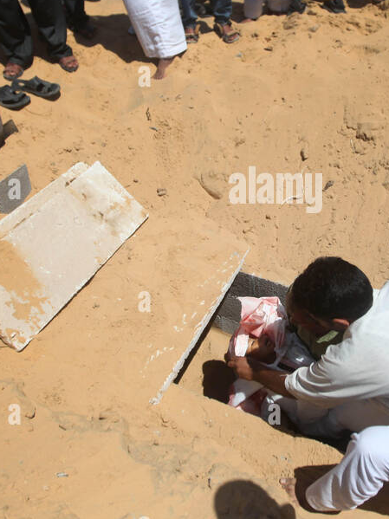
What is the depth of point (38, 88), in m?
3.967
